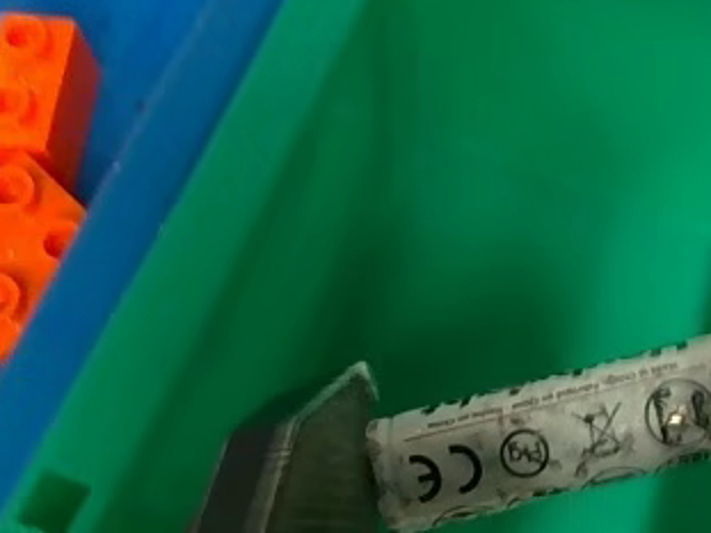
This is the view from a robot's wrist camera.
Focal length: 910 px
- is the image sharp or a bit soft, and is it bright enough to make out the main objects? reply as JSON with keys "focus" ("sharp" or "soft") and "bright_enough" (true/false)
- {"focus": "soft", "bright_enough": true}
- What's farther from the viewpoint: pixel [186, 88] or pixel [481, 483]?
- pixel [186, 88]
- So how far away from us is pixel [584, 440] in this picture (inches)?
- 3.8 in
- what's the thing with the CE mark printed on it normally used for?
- powering small electronic devices
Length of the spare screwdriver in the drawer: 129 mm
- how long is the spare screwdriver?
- The spare screwdriver is 129 mm long.
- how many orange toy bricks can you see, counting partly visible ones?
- two
